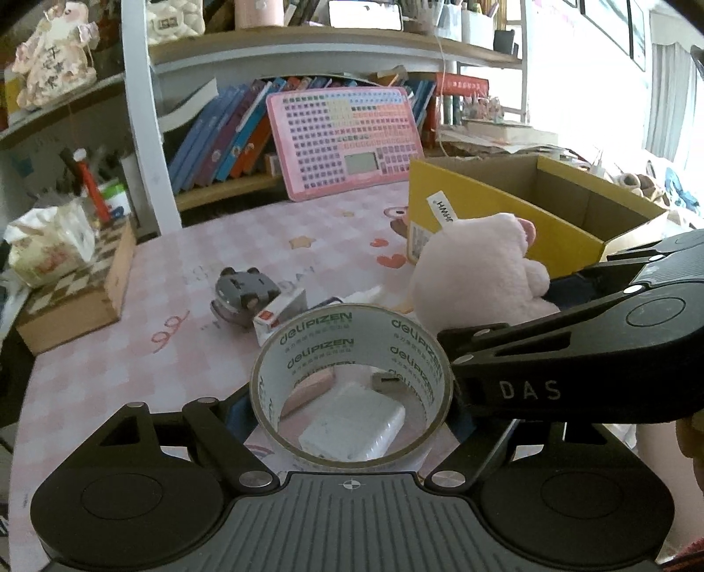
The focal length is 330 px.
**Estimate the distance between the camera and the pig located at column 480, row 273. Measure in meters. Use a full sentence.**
In this image, the depth of the pig located at column 480, row 273 is roughly 0.151 metres.

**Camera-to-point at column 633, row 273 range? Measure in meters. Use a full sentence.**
The z-distance from the camera to the point at column 633, row 273 is 0.108 metres.

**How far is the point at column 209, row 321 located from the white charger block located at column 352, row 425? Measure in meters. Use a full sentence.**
Measured in 3D, the distance from the point at column 209, row 321 to the white charger block located at column 352, row 425 is 0.194 metres.

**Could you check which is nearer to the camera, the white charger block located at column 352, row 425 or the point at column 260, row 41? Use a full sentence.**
Between the white charger block located at column 352, row 425 and the point at column 260, row 41, the one closer to the camera is the white charger block located at column 352, row 425.

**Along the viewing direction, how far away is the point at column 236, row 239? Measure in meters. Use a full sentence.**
The point at column 236, row 239 appears at a camera distance of 0.450 metres.

